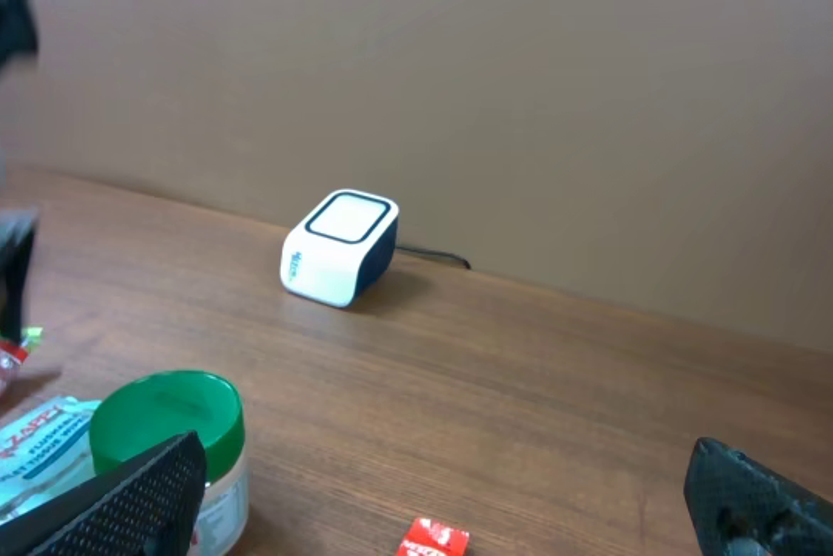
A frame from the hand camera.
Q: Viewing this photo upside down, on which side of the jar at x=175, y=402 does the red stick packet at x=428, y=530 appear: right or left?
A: left
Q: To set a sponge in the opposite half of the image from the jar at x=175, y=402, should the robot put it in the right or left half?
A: right
